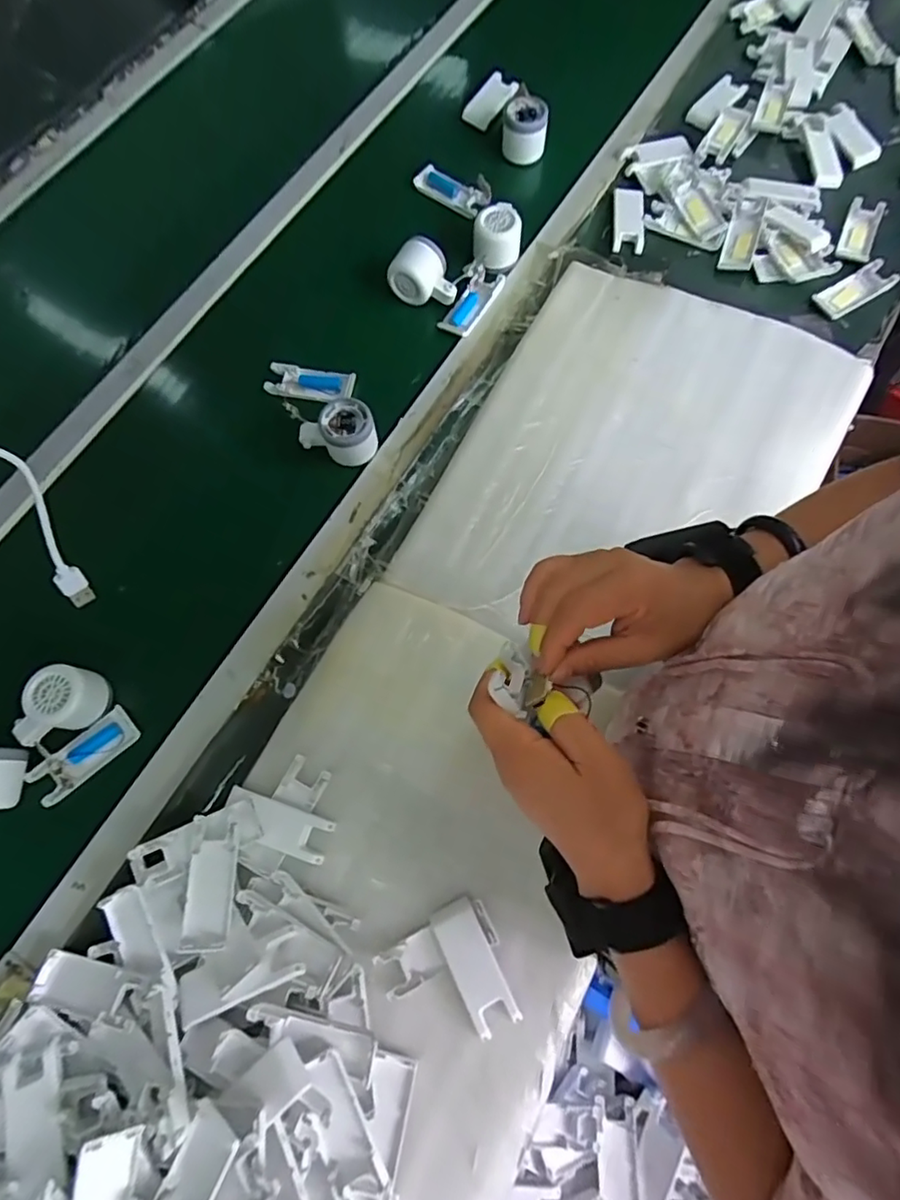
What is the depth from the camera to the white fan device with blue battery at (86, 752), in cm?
54.1
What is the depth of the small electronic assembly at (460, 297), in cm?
68.9
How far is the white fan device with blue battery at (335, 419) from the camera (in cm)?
64.8
